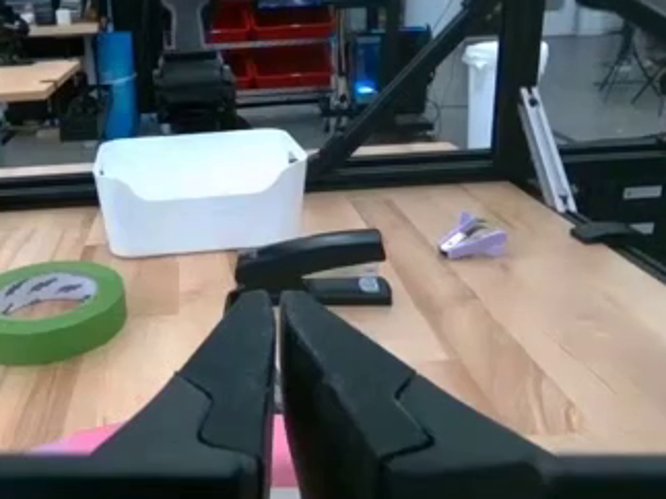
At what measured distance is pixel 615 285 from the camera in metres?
0.568

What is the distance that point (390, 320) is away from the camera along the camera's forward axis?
0.506 meters

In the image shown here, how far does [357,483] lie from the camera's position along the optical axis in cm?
7.1

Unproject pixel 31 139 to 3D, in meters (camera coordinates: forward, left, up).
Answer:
(2.336, 1.126, 0.411)

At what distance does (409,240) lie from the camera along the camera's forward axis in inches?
25.40

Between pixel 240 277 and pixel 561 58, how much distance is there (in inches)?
196.69

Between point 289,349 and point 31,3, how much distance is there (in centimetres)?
488.5

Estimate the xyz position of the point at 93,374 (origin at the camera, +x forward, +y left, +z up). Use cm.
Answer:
(42.3, 15.7, -8.2)

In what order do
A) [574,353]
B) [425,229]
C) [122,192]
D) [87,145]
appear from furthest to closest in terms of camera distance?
1. [87,145]
2. [425,229]
3. [122,192]
4. [574,353]

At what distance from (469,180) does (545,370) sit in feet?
1.291

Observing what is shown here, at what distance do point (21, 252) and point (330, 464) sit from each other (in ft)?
1.968

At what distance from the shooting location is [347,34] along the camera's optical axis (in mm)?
4491

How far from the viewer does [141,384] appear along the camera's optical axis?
41.7 centimetres

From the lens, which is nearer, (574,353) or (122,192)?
(574,353)

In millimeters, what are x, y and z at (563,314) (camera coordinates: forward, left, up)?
(523, -163, -46)

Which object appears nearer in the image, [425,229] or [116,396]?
[116,396]

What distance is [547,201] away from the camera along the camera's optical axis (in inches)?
29.60

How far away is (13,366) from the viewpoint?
1.404ft

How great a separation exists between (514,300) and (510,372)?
101 mm

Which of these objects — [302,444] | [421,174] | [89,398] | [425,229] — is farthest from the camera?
[421,174]

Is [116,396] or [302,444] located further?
[116,396]

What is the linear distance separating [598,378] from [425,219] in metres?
0.281

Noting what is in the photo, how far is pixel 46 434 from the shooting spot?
1.205 feet
